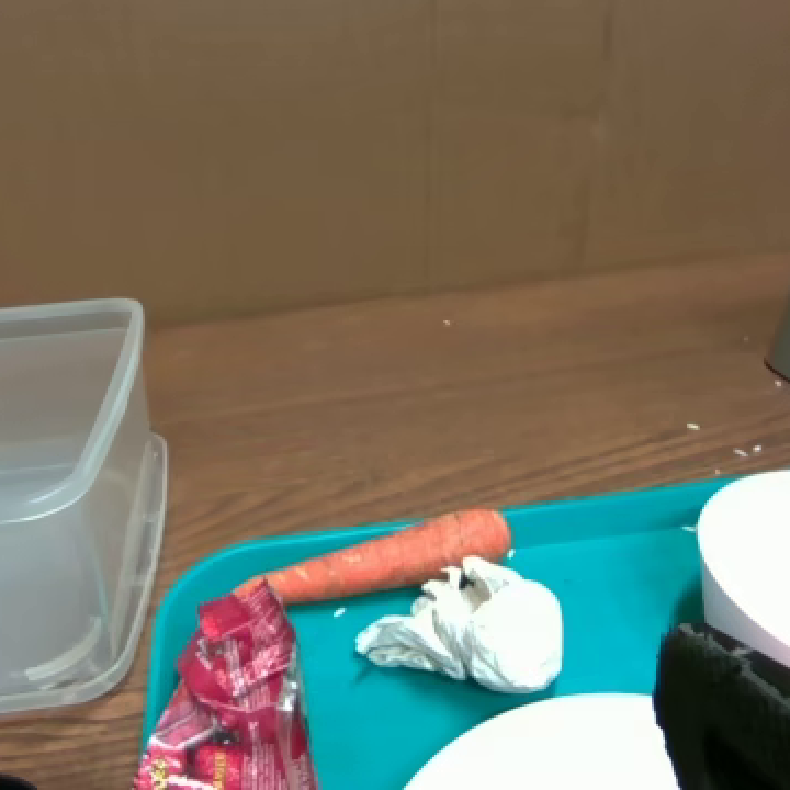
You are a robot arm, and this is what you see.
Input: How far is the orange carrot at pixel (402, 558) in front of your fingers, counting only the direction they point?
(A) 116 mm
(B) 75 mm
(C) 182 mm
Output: C
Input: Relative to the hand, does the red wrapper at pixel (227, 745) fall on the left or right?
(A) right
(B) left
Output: B
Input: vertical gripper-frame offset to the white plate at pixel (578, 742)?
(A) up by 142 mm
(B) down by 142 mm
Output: B
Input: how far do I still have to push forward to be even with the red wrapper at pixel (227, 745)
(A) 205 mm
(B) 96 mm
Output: B
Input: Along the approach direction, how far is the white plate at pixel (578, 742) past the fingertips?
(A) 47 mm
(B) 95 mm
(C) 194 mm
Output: B
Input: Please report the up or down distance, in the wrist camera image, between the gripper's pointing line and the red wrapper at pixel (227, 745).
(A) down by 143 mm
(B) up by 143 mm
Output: A
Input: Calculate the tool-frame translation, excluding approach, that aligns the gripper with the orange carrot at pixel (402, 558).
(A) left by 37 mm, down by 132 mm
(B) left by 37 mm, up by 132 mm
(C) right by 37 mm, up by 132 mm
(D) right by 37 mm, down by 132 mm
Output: D
